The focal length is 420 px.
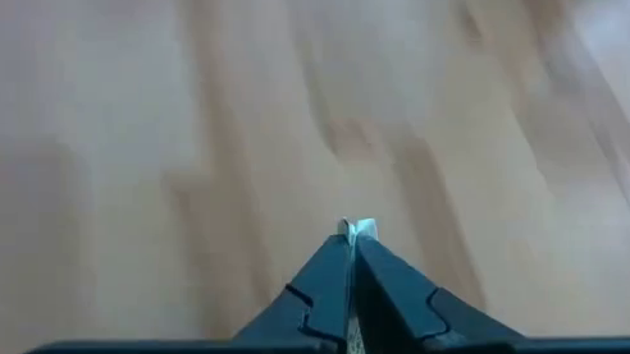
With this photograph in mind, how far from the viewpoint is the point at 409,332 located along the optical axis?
6.4 centimetres

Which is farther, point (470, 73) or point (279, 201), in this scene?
point (470, 73)

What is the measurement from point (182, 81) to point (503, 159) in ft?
0.436

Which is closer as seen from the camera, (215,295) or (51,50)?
(215,295)

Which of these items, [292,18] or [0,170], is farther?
[292,18]

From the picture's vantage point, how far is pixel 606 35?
212 mm

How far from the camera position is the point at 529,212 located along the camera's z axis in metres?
0.166

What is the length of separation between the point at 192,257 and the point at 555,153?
6.06 inches

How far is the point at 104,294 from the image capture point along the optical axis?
0.129 metres

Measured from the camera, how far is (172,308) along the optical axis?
0.428 ft

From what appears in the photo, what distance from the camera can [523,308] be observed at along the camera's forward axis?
0.494 feet

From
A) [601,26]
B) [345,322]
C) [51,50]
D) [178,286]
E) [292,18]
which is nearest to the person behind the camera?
[345,322]

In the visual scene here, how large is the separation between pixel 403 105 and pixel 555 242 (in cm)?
8.1

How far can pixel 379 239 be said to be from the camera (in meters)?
0.151

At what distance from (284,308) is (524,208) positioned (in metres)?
0.133

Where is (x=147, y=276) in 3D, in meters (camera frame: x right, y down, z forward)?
(-0.053, 0.032, 0.133)

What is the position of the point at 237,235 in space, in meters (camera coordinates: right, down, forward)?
(-0.026, 0.020, 0.142)

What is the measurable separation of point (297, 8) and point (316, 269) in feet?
0.444

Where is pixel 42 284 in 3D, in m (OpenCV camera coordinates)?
(-0.083, 0.033, 0.127)

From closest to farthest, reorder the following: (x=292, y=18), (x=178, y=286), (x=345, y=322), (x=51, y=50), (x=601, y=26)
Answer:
(x=345, y=322)
(x=178, y=286)
(x=51, y=50)
(x=292, y=18)
(x=601, y=26)

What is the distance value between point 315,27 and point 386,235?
94 mm

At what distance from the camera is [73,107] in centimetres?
14.9

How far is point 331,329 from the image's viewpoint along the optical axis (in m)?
0.061
